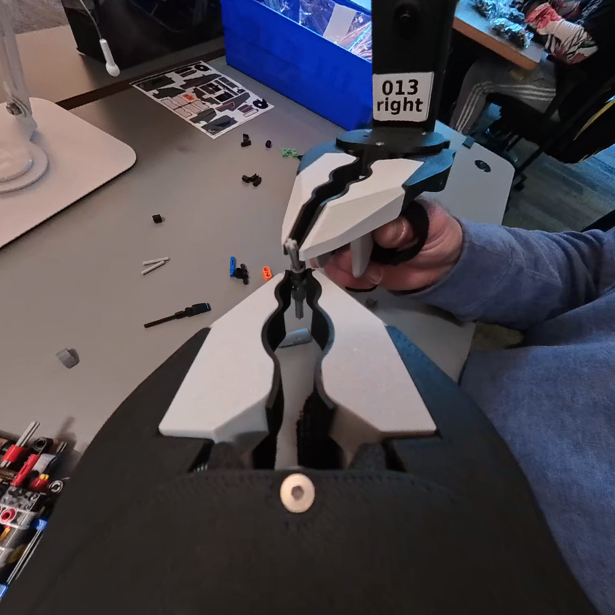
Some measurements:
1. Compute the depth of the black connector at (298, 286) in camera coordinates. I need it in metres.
0.134 metres
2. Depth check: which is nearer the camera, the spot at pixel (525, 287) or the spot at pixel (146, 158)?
the spot at pixel (525, 287)
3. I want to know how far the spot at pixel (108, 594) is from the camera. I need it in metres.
0.039 metres
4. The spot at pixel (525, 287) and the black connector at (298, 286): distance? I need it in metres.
0.274 metres
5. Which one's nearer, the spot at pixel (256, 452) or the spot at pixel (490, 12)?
the spot at pixel (256, 452)
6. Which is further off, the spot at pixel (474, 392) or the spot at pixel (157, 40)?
the spot at pixel (157, 40)
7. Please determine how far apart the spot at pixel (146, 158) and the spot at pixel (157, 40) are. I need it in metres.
0.255 metres
